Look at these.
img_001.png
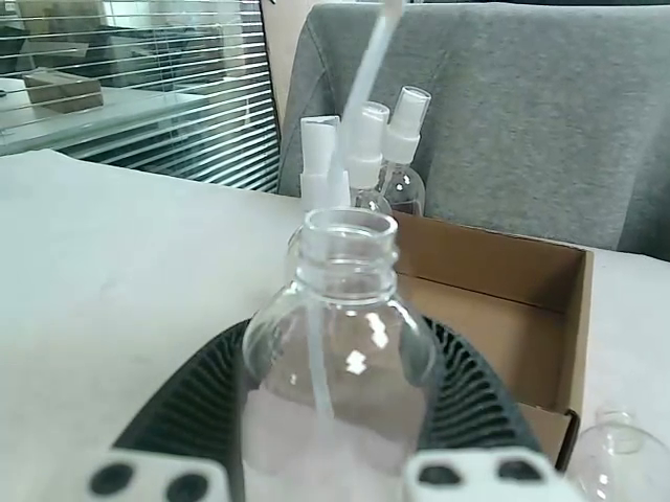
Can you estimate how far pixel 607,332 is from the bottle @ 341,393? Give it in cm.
Roughly 30.9 cm.
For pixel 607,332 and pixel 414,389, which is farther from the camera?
Pixel 607,332.
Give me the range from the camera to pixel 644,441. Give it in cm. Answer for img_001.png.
Roughly 25.1 cm.
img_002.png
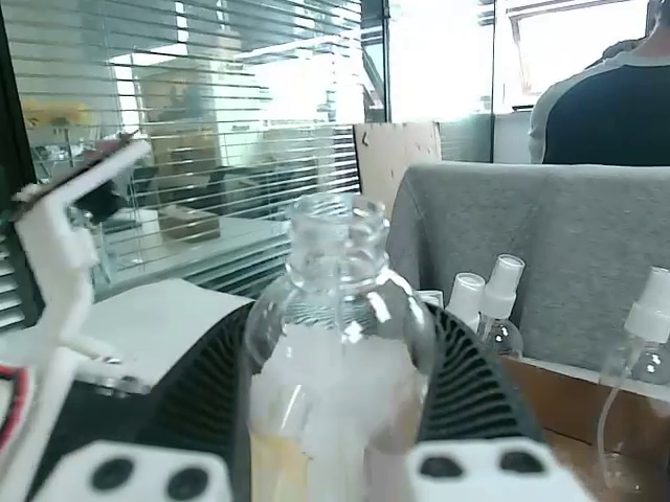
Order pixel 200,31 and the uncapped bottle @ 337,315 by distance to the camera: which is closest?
The uncapped bottle @ 337,315.
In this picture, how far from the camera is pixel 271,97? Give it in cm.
Roughly 104.8 cm.
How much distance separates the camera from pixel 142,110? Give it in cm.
Roughly 83.1 cm.
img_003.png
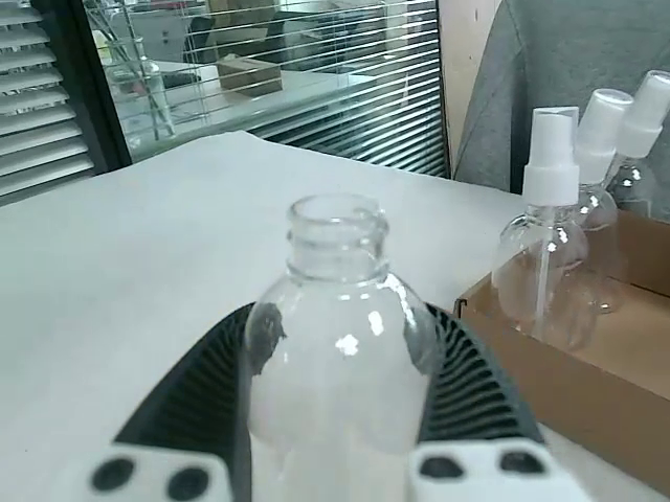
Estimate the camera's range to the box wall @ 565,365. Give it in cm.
Roughly 22.6 cm.
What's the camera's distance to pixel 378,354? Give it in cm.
Roughly 10.2 cm.
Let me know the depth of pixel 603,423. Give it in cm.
Roughly 22.0 cm.
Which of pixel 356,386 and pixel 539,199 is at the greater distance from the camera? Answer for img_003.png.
Pixel 539,199.
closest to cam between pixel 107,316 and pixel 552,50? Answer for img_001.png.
Pixel 107,316.
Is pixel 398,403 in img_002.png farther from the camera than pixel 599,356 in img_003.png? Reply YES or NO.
NO.
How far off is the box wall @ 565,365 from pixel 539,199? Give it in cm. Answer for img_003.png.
Roughly 8.0 cm.
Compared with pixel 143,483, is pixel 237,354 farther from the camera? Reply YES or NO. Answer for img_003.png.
YES.
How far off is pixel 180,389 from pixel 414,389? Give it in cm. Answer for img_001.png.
Roughly 4.6 cm.
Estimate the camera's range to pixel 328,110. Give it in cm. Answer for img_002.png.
Roughly 119.6 cm.
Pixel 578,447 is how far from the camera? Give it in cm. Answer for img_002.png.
Roughly 36.5 cm.
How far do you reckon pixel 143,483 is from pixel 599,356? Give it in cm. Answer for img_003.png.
Roughly 28.2 cm.
